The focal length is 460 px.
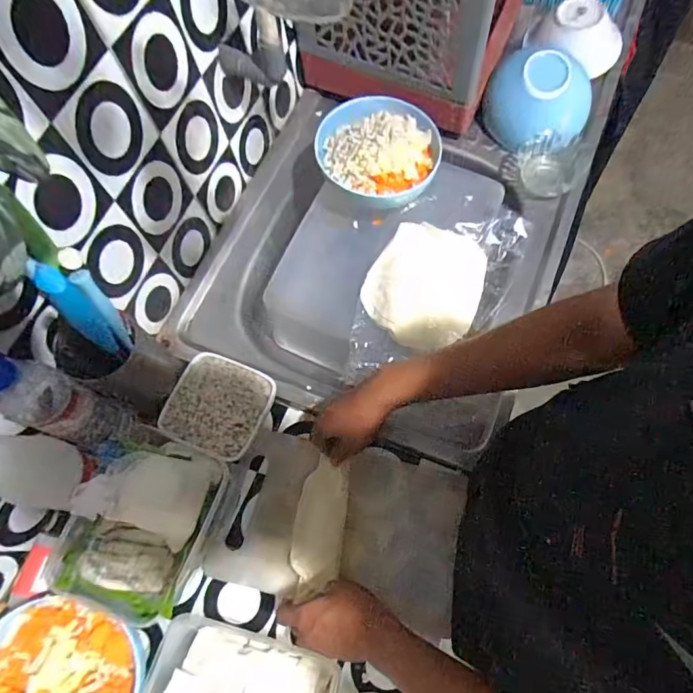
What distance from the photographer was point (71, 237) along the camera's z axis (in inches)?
20.42

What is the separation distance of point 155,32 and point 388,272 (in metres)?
0.361

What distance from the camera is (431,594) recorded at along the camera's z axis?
53.1 cm

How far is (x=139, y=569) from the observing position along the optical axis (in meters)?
0.502

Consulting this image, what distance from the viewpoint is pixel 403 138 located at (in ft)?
2.191

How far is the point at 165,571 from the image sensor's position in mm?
508

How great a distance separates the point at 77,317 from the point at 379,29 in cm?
59.0

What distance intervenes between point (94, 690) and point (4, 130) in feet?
1.728

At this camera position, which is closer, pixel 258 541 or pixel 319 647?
pixel 319 647

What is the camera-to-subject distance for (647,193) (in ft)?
5.524

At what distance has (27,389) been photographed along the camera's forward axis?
1.589 ft

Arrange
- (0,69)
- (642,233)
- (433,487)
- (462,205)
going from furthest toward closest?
(642,233), (462,205), (433,487), (0,69)

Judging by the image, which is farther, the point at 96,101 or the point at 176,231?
the point at 176,231

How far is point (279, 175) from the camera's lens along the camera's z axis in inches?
32.47

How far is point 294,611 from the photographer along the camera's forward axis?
1.538 feet

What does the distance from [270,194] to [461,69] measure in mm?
344

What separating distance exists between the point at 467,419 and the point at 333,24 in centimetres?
60.3

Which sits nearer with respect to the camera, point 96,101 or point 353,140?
point 96,101

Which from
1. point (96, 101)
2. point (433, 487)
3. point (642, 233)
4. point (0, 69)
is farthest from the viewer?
point (642, 233)

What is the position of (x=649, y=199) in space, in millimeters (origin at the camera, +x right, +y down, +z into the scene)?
(1138, -545, 1678)

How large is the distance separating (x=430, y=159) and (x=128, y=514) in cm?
60.2

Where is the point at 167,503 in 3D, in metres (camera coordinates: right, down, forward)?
(-0.182, 0.164, 0.479)

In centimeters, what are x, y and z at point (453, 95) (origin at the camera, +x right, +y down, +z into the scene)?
(17.5, -39.2, 76.4)
